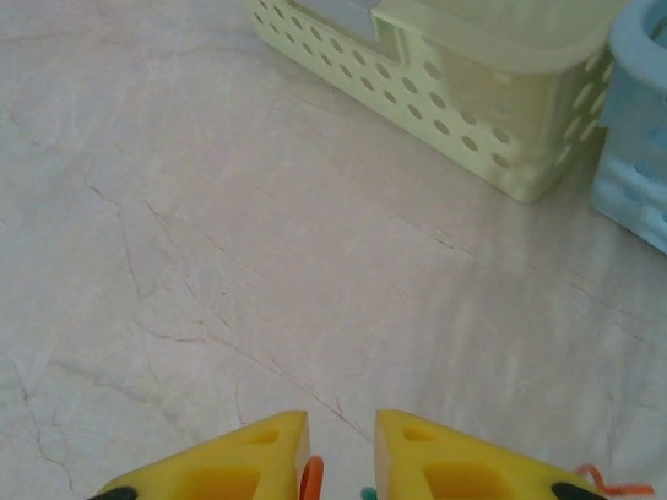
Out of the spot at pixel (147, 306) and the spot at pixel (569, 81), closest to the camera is the spot at pixel (569, 81).
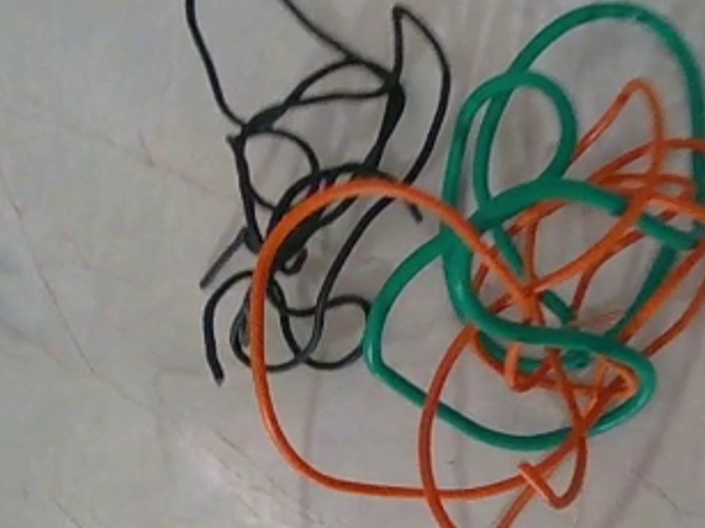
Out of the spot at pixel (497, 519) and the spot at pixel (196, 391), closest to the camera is the spot at pixel (497, 519).
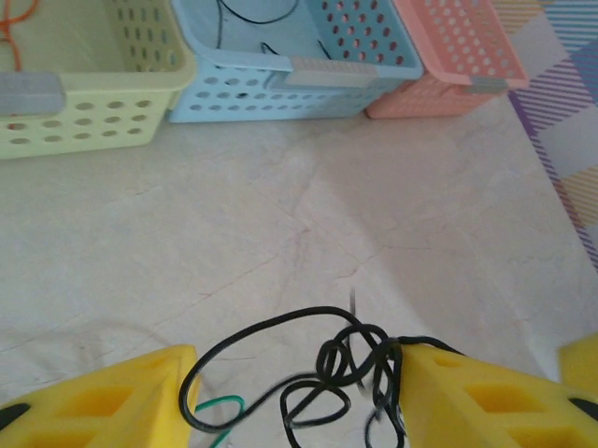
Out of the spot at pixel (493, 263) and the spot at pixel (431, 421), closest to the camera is the spot at pixel (431, 421).
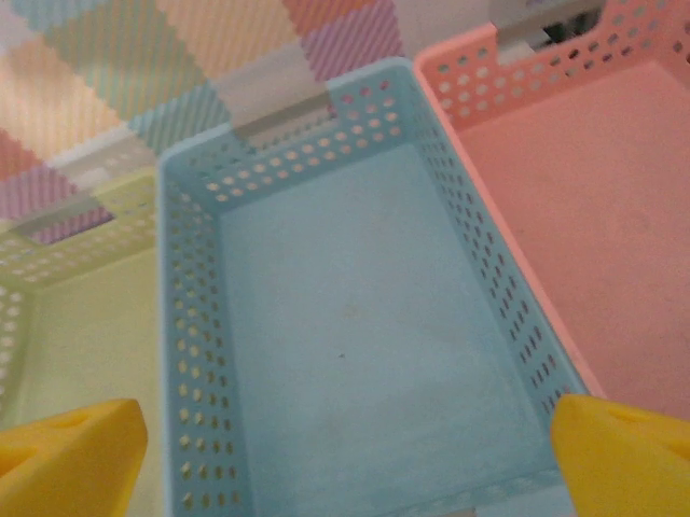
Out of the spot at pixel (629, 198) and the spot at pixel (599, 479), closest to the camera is the spot at pixel (599, 479).
